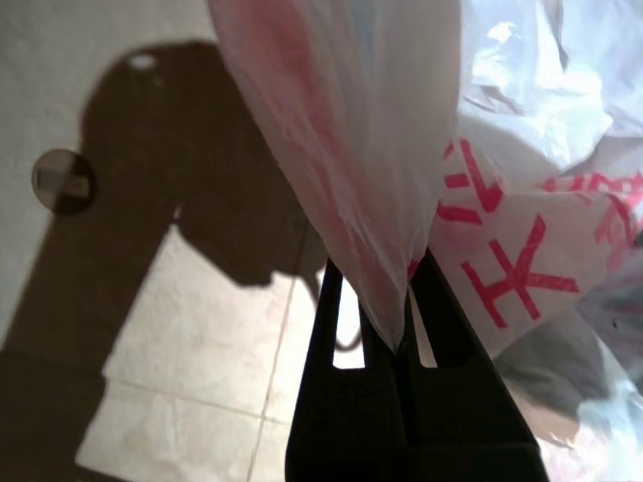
More than 20cm between the camera and the point at [70, 28]? Answer: yes
distance camera the point at [35, 309]
In centimetres, please. Answer: about 47.5cm
Please report the distance between the lens and the point at [17, 8]. In centimetres, please. Answer: about 42.2cm
Please tell me the depth of the point at [217, 337] as seen from the camera. In centimetres, please. Answer: about 46.0cm
Judge whether the point at [52, 18] lies more than 80cm away from the camera. Answer: no
